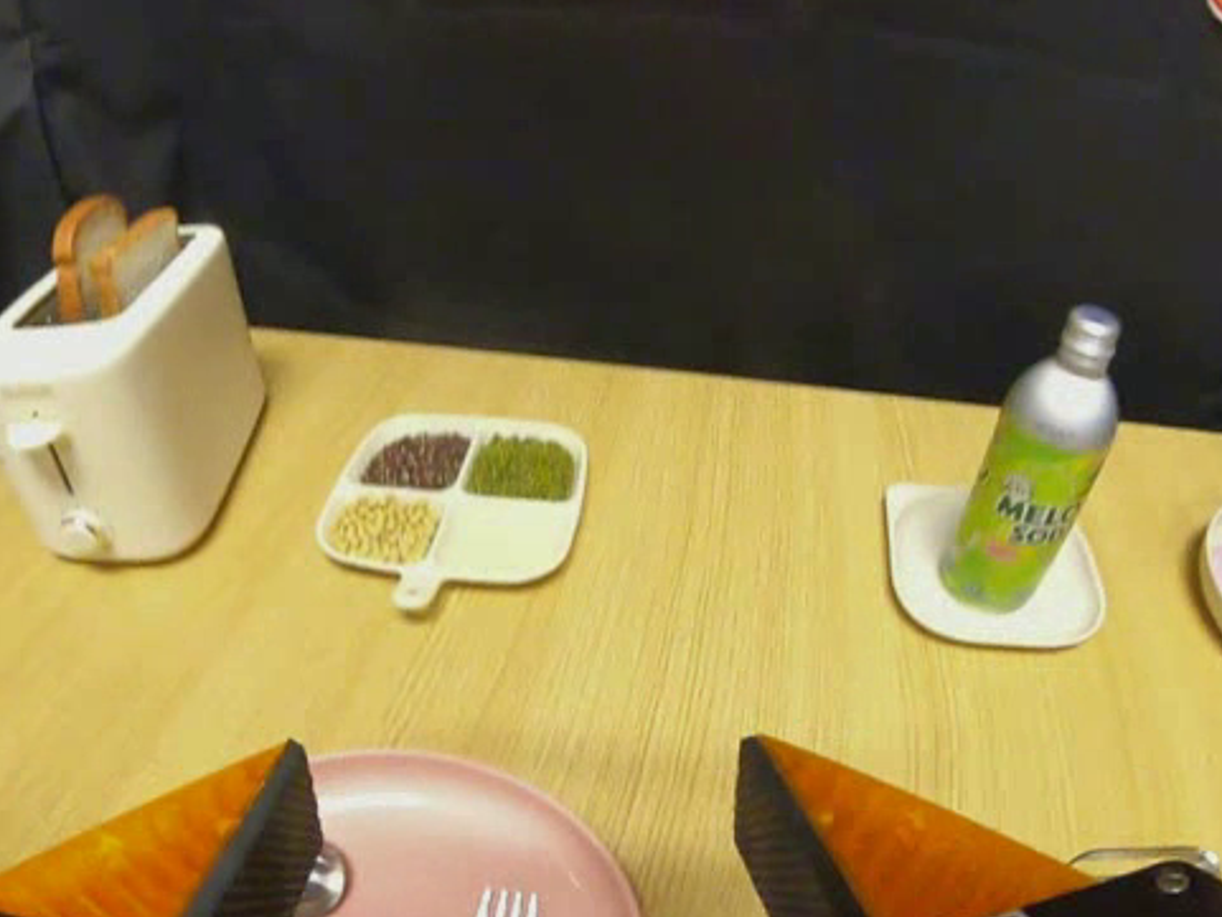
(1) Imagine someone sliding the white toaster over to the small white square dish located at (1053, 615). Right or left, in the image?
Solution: right
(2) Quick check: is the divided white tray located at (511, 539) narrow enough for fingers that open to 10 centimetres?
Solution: no
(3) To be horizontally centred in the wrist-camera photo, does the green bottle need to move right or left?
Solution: left
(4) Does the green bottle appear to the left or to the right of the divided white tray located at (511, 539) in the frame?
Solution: right
